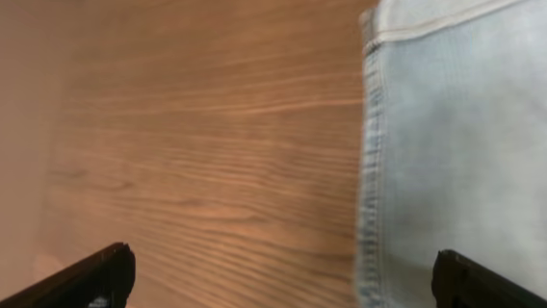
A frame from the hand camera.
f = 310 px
1. Judge whether pixel (155,41) lies more than 200 mm away from the camera.
yes
2. Is it pixel (512,82) or pixel (247,110) that's closer to the camera?
pixel (512,82)
3. Is pixel (91,15) farther from the camera than pixel (289,15), or is it the other way around?
pixel (91,15)
4. Please compute the straight-line distance between pixel (155,41) and pixel (91,15).
198 mm
5. Please compute the straight-line distance between pixel (512,82) and pixel (56,59).
563 mm
6. Q: distance between pixel (89,207) and pixel (289,15)?
339 mm
